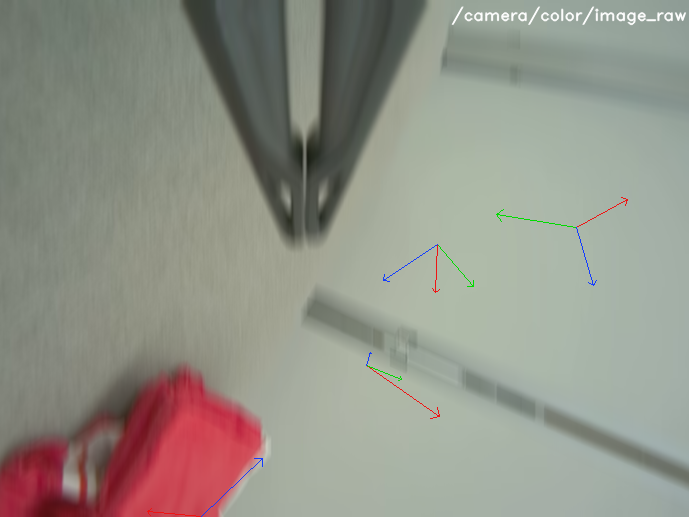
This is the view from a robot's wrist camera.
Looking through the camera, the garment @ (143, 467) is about sixteen centimetres away.
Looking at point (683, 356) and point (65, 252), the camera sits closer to point (65, 252).
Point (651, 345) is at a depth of seventy-one centimetres.
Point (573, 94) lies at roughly one hundred fourteen centimetres from the camera.
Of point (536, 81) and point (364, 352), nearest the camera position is point (364, 352).
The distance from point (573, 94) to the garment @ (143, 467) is one hundred forty-one centimetres.
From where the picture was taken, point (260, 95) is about six centimetres away.
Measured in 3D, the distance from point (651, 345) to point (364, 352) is fifty-five centimetres.
